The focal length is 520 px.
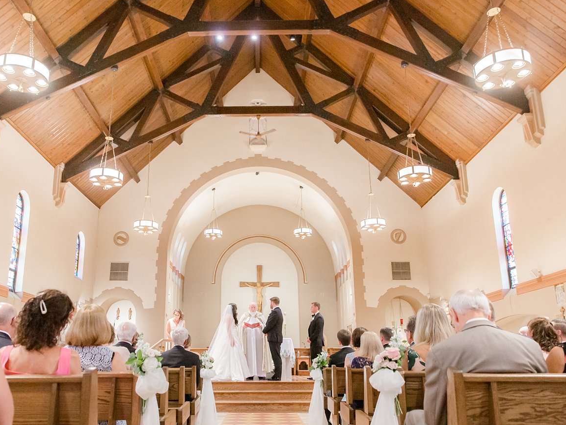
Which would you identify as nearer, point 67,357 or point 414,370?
point 67,357

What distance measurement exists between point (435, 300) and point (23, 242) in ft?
32.2

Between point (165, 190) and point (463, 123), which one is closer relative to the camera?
point (463, 123)

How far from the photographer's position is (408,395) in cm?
389

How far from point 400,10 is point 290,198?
355 inches

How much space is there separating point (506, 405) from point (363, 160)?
12.6 meters

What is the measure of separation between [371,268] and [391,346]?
386 inches

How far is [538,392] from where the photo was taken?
224cm

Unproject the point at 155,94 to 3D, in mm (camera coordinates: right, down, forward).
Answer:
(-2942, -2734, 11788)

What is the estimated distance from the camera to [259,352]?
36.5 feet

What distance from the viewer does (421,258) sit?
560 inches

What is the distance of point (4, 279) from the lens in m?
9.05

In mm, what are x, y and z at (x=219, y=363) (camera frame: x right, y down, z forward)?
(-1360, 3214, 10882)

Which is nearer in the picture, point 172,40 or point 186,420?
point 186,420

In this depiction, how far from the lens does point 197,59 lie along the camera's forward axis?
12049 mm

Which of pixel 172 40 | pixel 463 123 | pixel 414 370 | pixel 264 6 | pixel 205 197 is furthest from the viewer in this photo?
pixel 205 197

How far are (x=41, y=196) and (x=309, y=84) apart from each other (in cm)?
730

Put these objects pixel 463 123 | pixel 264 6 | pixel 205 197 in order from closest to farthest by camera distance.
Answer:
1. pixel 463 123
2. pixel 264 6
3. pixel 205 197

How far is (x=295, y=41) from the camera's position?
39.7 feet

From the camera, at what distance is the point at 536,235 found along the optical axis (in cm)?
859

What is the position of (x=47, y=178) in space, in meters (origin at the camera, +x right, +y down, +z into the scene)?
(-5.01, -0.73, 10.68)

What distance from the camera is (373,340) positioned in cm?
521

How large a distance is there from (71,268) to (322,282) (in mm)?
8898
